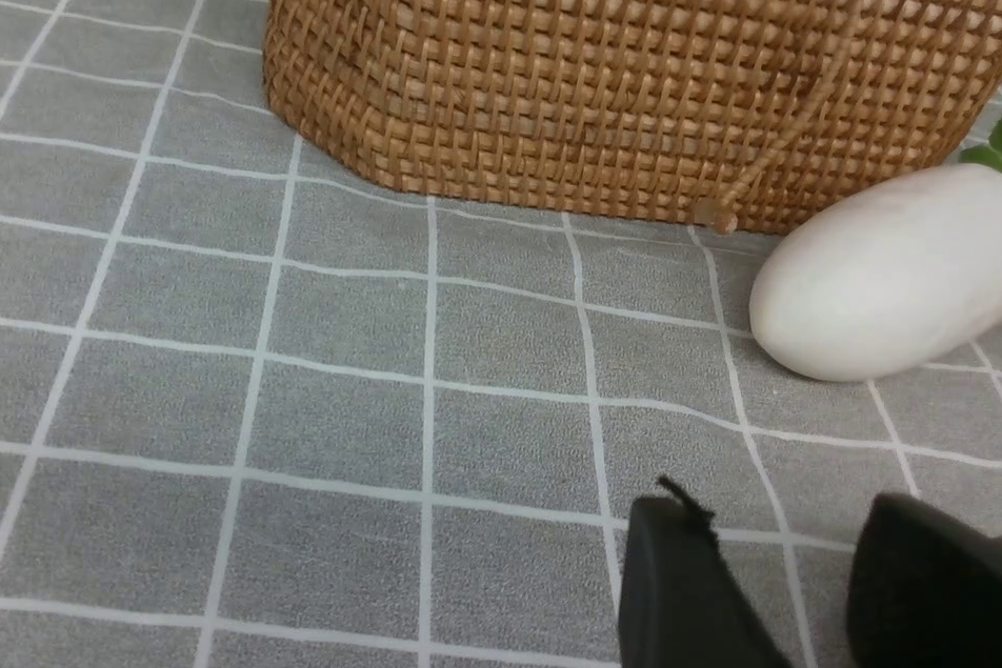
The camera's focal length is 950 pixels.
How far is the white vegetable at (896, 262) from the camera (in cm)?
29.2
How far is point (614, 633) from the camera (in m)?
0.23
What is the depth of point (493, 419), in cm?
26.6
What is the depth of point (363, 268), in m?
0.30
